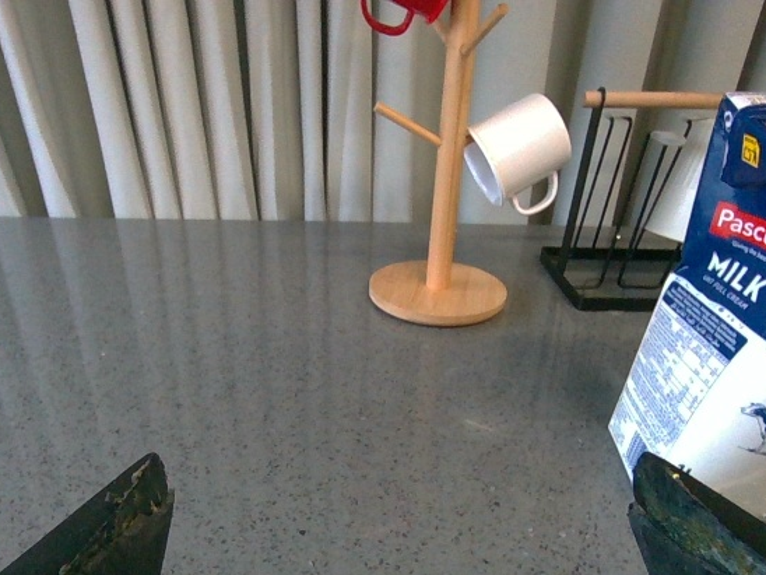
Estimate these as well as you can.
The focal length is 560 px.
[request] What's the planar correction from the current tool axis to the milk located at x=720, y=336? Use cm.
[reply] Move 16.8 centimetres right and 5.6 centimetres down.
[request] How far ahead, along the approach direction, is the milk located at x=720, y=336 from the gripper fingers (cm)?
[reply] 14.7 centimetres in the pointing direction.
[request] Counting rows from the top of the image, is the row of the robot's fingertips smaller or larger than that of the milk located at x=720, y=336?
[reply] The row number is larger for the robot's fingertips.
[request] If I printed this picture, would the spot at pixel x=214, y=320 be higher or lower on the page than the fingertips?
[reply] In the picture, the spot at pixel x=214, y=320 appears higher than the fingertips.
